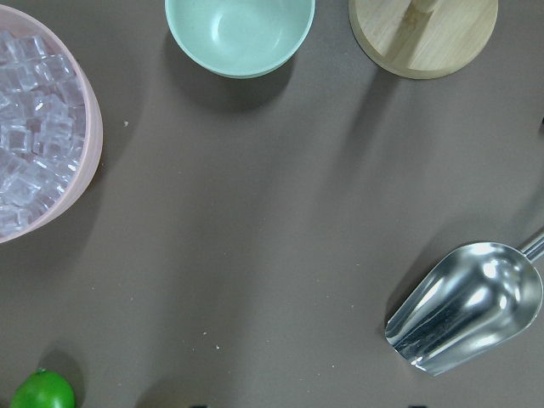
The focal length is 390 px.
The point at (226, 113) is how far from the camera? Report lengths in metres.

0.404 m

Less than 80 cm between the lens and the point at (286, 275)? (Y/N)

Y

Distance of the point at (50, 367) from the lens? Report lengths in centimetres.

40.0 cm

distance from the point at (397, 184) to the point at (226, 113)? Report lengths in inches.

7.4 in

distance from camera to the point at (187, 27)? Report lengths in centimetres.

37.5 cm

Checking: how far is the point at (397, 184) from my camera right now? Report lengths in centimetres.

39.9 cm

